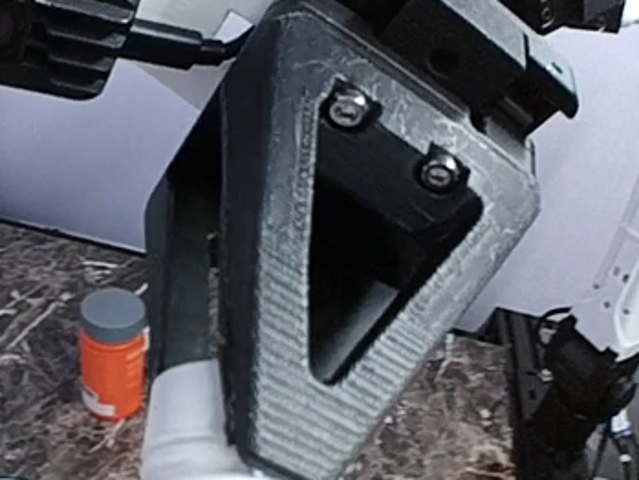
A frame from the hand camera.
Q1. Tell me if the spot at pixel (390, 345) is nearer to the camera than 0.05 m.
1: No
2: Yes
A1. 1

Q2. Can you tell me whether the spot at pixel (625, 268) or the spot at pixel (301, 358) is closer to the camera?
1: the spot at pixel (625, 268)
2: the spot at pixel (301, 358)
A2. 2

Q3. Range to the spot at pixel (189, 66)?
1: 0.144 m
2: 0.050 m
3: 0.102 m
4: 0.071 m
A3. 1

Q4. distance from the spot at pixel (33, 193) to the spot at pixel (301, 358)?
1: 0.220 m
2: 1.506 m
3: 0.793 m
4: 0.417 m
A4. 3

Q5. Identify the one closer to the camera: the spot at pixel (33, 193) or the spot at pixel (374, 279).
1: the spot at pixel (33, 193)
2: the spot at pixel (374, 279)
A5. 2

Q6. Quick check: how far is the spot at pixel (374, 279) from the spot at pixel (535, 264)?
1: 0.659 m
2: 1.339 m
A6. 1

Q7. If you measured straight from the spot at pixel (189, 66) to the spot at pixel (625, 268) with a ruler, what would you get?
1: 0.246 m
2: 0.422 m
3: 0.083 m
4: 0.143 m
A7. 2

